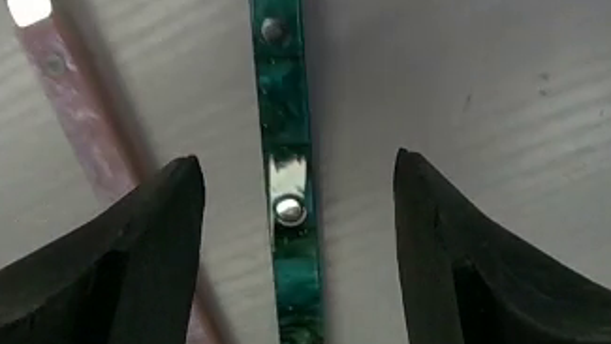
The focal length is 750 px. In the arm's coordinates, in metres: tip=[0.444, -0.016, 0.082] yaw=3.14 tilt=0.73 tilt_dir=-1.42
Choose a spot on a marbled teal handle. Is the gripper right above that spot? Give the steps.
Marbled teal handle: at (286, 241)
Spot straight below the gripper: (325, 128)
Error right in the picture ≈ -0.010 m
Error up in the picture ≈ -0.029 m
Picture right, in the arm's axes = (cos(yaw), sin(yaw)) = (cos(3.14), sin(3.14)) = (-1.000, 0.002)
Picture up, in the arm's axes = (-sin(yaw), cos(yaw)) = (-0.002, -1.000)
Move = error right * picture right + error up * picture up = -0.010 * (-1.000, 0.002) + (-0.029) * (-0.002, -1.000) = (0.010, 0.029) m
Target = tip + move = (0.444, -0.016) + (0.010, 0.029) = (0.454, 0.013) m
Length of the move = sqrt(0.010^2 + 0.029^2) = 0.031 m
Lined up (within 0.02 m)? 0.031 >= 0.02, so no
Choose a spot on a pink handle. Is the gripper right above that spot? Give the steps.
Pink handle: at (40, 31)
Spot straight below the gripper: (325, 128)
Error right in the picture ≈ -0.070 m
Error up in the picture ≈ 0.026 m
Picture right, in the arm's axes = (cos(yaw), sin(yaw)) = (cos(3.14), sin(3.14)) = (-1.000, 0.002)
Picture up, in the arm's axes = (-sin(yaw), cos(yaw)) = (-0.002, -1.000)
Move = error right * picture right + error up * picture up = -0.070 * (-1.000, 0.002) + 0.026 * (-0.002, -1.000) = (0.070, -0.026) m
Target = tip + move = (0.444, -0.016) + (0.070, -0.026) = (0.514, -0.042) m
Length of the move = sqrt(0.070^2 + (-0.026)^2) = 0.075 m
Lined up (within 0.02 m)? 0.075 >= 0.02, so no
